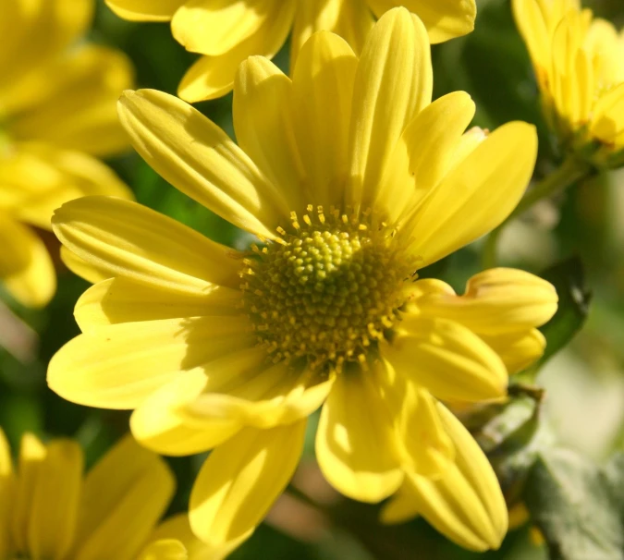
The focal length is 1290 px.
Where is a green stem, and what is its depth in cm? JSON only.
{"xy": [534, 197], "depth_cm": 13.5}
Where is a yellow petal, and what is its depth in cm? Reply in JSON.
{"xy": [140, 358], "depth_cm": 12.2}
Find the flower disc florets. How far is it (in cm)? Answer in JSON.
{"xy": [325, 288], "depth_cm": 12.7}
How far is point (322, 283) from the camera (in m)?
0.13
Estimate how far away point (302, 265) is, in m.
0.13
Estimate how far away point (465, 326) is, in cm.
11.5
